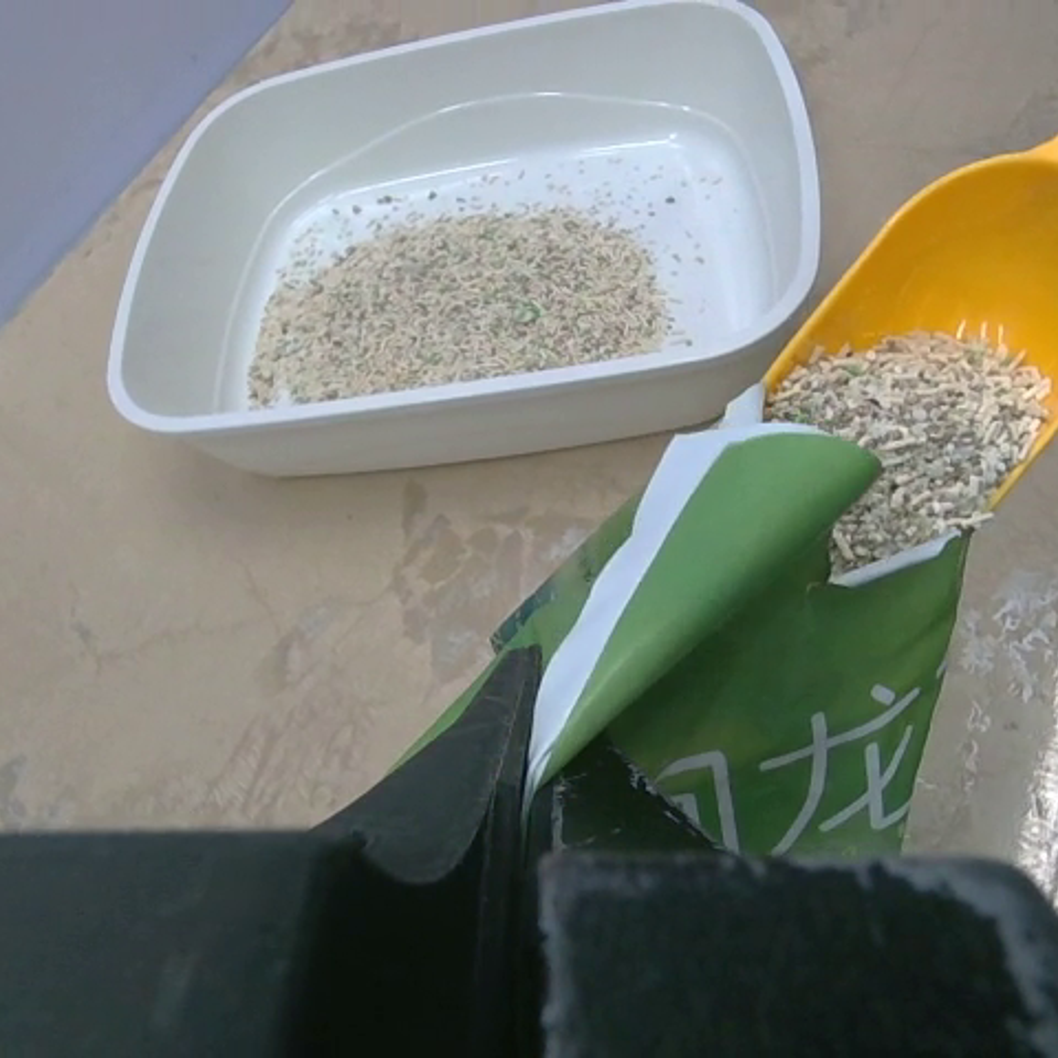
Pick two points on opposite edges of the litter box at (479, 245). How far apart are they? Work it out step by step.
Physical size ≈ 35.7 cm
Endpoints: (120, 311), (816, 184)
Apparent size = √((816 - 120)² + (311 - 184)²) = 707 px
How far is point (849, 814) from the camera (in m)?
0.18
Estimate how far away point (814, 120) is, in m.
0.53
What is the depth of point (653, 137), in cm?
53.8
